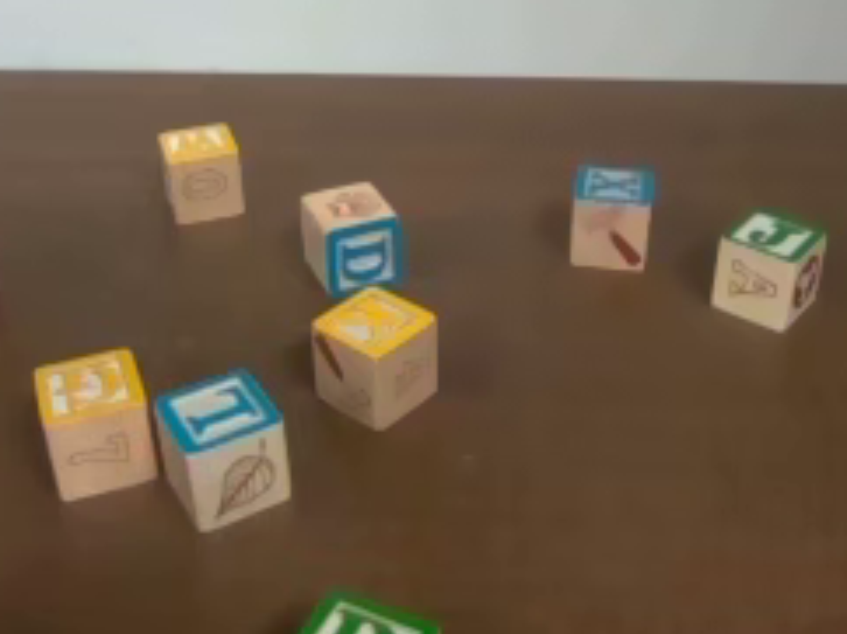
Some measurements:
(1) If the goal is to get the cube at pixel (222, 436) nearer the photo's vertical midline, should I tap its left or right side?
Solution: left
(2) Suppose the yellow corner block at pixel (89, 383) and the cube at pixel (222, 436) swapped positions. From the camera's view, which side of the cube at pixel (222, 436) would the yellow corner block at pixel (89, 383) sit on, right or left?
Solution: right
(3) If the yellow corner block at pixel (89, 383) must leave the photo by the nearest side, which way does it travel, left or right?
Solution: left
